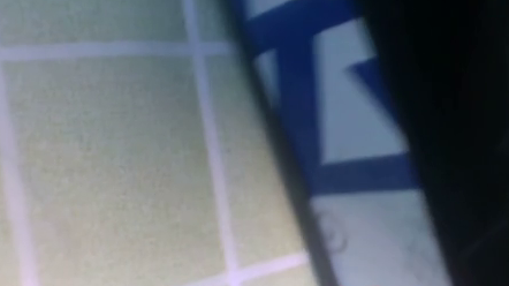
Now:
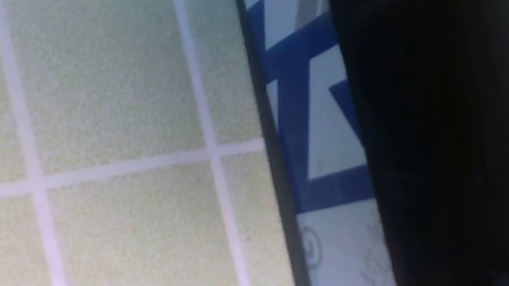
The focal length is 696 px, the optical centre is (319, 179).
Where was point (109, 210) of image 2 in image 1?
[75, 97]
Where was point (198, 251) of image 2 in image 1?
[173, 157]
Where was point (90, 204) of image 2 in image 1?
[52, 87]
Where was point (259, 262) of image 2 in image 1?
[239, 177]
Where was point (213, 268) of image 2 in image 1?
[188, 177]
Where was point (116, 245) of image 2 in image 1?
[81, 138]
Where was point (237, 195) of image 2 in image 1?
[220, 100]
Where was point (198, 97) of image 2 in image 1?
out of view
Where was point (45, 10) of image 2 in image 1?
out of view
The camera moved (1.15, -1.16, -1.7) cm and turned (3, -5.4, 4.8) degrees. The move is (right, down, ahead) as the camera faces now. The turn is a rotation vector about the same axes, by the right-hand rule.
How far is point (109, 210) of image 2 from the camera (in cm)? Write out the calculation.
In image 1: (75, 97)
Lens distortion: small
With the camera's turn undone = (75, 97) rotated by (-3, 5.4, -4.8) degrees = (143, 153)
Parallax in y = 153 - 210 = -57 px
Pixels from centre = 153 - 179 = -26 px
Depth = (focal length × move down - pixels from centre × move ahead) / parallax = (696 × (-1.16) - (-26) × (-1.7)) / (-57) = (-807.36 - 44.2) / (-57) = -851.56 / (-57) = 14.9 cm
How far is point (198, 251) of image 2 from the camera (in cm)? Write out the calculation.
In image 1: (173, 157)
Lens distortion: small
With the camera's turn undone = (173, 157) rotated by (-3, 5.4, -4.8) degrees = (240, 203)
Parallax in y = 203 - 251 = -48 px
Pixels from centre = 203 - 179 = 24 px
Depth = (focal length × move down - pixels from centre × move ahead) / parallax = (696 × (-1.16) - 24 × (-1.7)) / (-48) = (-807.36 - (-40.8)) / (-48) = -766.56 / (-48) = 16.0 cm
